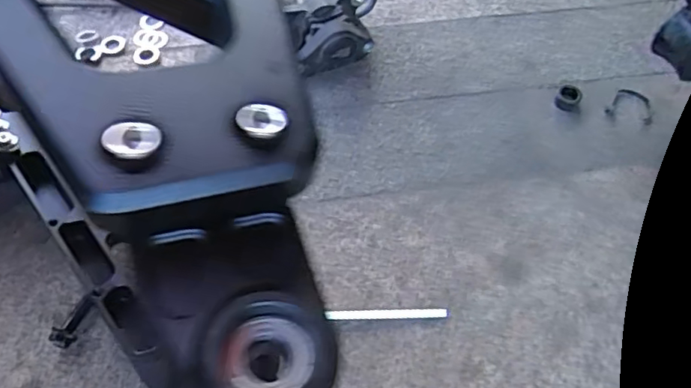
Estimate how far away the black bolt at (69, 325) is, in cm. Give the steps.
Endpoints: (94, 299), (51, 342)
Real size ≈ 4.6 cm
Apparent size = sqrt((94 - 51)^2 + (342 - 299)^2) = 61 px
Focal length ≈ 570 px
Depth = focal length * real size / apparent size = 570 * 4.6 / 61 = 43.0 cm
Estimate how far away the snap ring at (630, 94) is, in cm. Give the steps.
Endpoints: (605, 106), (652, 116)
Real size ≈ 4.6 cm
Apparent size = sqrt((652 - 605)^2 + (116 - 106)^2) = 48 px
Depth = focal length * real size / apparent size = 570 * 4.6 / 48 = 54.6 cm
